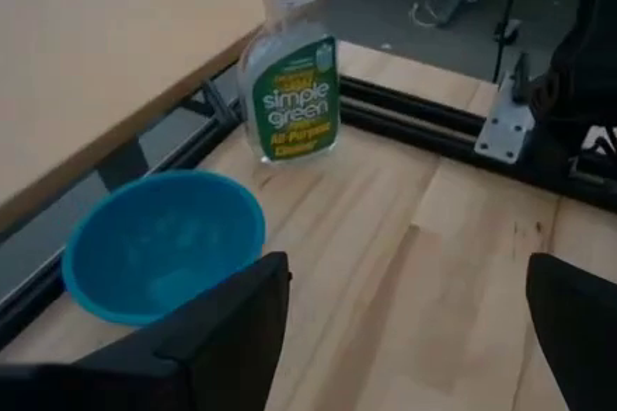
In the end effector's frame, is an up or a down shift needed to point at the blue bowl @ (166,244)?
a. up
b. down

b. down

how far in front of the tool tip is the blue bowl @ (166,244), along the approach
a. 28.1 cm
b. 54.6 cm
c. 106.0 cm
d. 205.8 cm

a. 28.1 cm

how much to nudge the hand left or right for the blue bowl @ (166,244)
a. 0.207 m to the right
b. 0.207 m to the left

b. 0.207 m to the left

